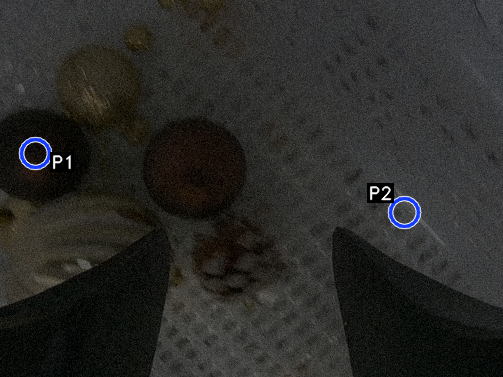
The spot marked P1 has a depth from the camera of 19.1 centimeters.
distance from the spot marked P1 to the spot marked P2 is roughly 18.3 centimeters
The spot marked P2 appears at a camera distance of 21.0 centimeters.
